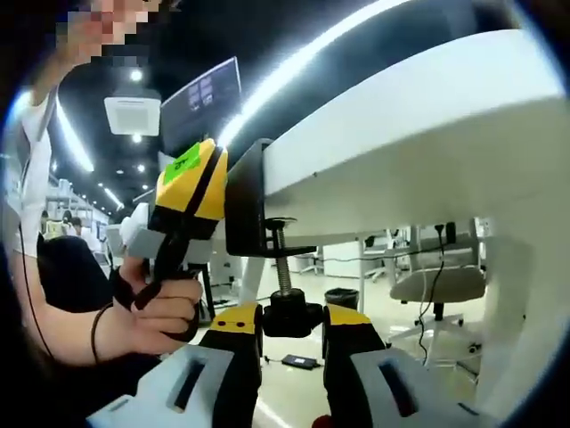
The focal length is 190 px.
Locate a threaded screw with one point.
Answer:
[282,269]

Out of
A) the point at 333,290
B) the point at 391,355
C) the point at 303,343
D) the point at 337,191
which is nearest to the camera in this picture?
the point at 391,355

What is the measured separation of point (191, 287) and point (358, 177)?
160 millimetres

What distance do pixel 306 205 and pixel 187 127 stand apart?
1.04 meters

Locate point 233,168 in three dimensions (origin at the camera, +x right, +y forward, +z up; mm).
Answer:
(-36, 106, 28)

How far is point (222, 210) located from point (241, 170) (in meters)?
0.04

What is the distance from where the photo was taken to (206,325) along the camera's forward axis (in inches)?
51.38

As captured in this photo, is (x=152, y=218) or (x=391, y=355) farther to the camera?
(x=152, y=218)

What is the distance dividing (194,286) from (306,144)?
6.11 inches

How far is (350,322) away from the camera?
79 millimetres

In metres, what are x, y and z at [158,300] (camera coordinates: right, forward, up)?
(-0.116, 0.117, -0.074)

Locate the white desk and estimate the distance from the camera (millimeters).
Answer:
(419, 116), 34 millimeters

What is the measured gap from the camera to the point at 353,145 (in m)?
0.05

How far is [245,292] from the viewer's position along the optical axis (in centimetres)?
56.9

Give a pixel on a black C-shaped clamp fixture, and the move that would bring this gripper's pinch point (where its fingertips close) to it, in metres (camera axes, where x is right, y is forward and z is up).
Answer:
[252,201], offset (-0.031, -0.041, 0.062)

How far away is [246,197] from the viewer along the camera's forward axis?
9.2 centimetres

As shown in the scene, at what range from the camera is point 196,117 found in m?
0.80

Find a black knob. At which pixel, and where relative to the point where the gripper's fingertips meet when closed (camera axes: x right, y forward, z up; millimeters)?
[292,317], offset (-12, -37, 0)

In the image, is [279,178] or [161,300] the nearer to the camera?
[279,178]

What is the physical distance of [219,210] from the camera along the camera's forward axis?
0.401 feet

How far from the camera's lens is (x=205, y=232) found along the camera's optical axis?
0.13m
